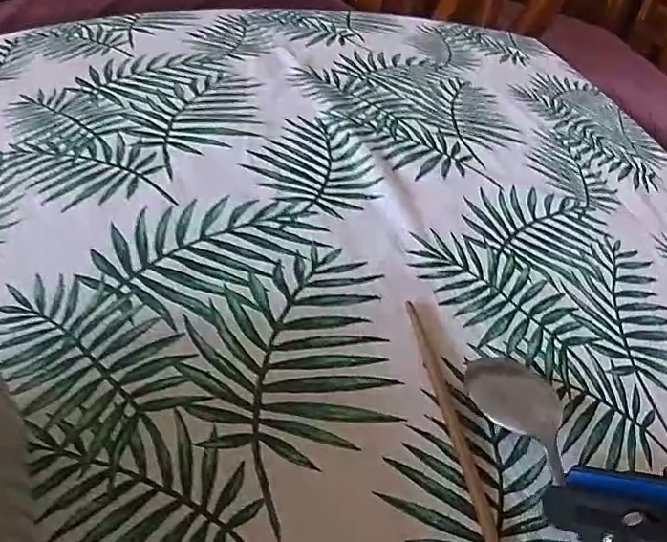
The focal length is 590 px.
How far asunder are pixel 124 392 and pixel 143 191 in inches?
5.23

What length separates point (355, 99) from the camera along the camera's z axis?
430 millimetres

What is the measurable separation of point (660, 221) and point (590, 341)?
19.0cm

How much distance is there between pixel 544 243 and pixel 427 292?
103 millimetres

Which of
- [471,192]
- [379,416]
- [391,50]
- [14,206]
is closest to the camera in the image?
[379,416]

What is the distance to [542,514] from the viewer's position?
211 mm

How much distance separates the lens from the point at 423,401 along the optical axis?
240 millimetres

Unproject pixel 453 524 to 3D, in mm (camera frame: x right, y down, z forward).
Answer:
(47, 92, 201)

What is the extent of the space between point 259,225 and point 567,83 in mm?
443

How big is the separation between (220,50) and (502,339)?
0.336m

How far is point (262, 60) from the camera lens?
457mm

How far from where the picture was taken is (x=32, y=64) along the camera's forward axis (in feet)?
1.383

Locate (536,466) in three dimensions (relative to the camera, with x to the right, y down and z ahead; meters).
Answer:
(0.087, 0.077, 0.227)

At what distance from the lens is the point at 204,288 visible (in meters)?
0.261

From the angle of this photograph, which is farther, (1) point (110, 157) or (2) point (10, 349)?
(1) point (110, 157)

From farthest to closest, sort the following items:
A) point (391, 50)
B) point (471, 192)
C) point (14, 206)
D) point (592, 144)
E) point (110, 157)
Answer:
point (391, 50) > point (592, 144) > point (471, 192) > point (110, 157) > point (14, 206)

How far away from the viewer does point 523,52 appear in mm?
623

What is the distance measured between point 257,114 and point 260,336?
196 millimetres

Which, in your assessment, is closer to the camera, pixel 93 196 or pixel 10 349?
pixel 10 349

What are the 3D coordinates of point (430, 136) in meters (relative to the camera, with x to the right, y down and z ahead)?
(0.069, -0.098, 0.410)

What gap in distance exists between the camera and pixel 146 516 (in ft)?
0.594

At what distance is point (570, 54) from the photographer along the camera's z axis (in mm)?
968

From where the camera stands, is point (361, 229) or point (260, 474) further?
point (361, 229)
